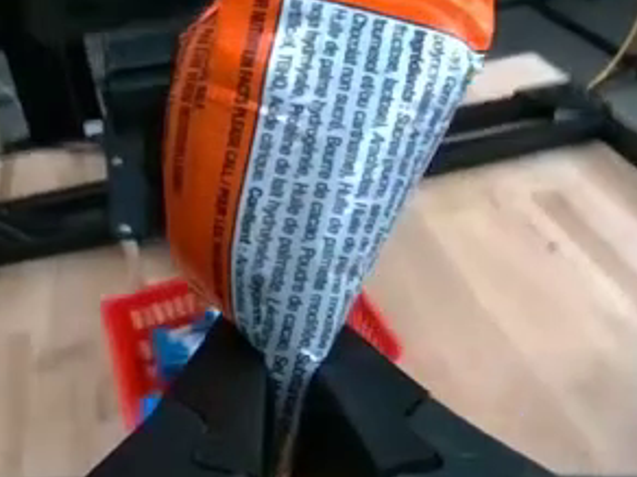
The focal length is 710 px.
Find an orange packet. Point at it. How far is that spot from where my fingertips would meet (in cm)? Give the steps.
Where the fingertips would meet: at (288, 336), depth ~ 10.9 cm
Orange packet: at (332, 129), depth ~ 7.9 cm
Ahead = object depth - fingertip depth = 7.9 - 10.9 = -3.0 cm
Right of the fingertips ~ 0.2 cm
Down from the fingertips ~ -2.8 cm
Distance = sqrt(ahead**2 + right**2 + down**2) = sqrt((-3.0)**2 + 0.2**2 + (-2.8)**2) = 4.1 cm
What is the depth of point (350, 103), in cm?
7.9
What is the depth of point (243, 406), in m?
0.072
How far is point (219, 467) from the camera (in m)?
0.061
